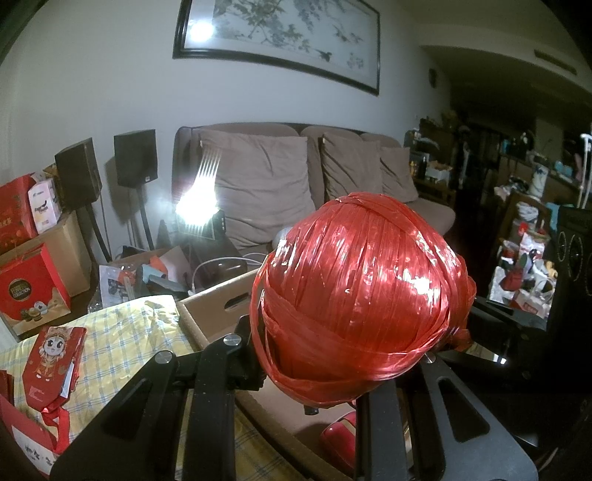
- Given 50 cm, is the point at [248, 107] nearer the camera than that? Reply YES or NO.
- NO
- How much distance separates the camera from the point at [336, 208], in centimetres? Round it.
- Depth: 9 cm.
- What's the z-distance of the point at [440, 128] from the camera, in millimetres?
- 2239 mm.
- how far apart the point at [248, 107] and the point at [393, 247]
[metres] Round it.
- Roughly 1.28 m.
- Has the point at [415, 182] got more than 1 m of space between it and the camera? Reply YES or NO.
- YES
